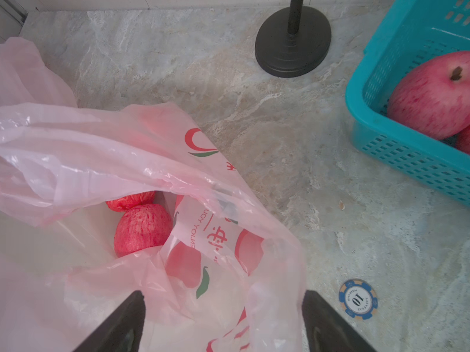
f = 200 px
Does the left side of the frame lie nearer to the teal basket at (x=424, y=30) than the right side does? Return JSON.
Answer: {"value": "no"}
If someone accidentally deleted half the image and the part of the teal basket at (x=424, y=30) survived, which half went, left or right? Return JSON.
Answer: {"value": "left"}
